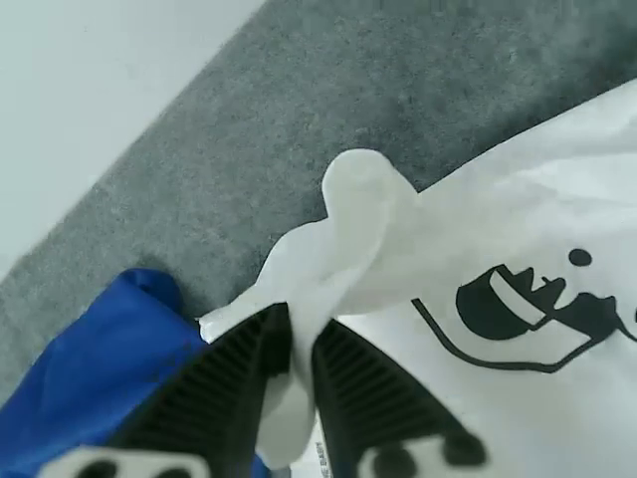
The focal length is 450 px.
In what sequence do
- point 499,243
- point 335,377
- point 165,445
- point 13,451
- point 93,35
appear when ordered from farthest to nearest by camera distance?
point 93,35 > point 13,451 > point 499,243 > point 335,377 > point 165,445

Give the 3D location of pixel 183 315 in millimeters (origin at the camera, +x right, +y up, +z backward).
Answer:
(-85, -48, -287)

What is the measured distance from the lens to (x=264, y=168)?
28.8 centimetres

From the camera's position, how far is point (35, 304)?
32.8 cm

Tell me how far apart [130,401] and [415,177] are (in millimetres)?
192

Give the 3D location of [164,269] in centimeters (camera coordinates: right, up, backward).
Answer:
(-10.1, -1.9, -29.9)

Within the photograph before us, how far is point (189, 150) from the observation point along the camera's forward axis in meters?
0.31

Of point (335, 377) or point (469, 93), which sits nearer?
point (335, 377)

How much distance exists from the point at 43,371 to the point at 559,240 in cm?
28.8

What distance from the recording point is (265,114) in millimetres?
295

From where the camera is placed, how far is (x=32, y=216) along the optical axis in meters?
0.32

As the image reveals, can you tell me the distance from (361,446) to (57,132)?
29.1 cm

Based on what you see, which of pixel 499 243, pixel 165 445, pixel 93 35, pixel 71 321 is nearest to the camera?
pixel 165 445

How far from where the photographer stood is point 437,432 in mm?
81

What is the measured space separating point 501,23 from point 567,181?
0.11 metres

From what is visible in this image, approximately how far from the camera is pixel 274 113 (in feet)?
0.96

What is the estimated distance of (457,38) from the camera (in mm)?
263

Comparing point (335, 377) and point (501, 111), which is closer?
point (335, 377)

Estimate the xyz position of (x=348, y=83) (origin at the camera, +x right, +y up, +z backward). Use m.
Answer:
(0.020, 0.098, -0.280)

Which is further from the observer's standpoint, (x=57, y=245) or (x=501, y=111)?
(x=57, y=245)

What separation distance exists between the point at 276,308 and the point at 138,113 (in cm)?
24.6

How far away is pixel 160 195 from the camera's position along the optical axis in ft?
1.02

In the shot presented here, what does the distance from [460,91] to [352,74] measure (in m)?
0.07
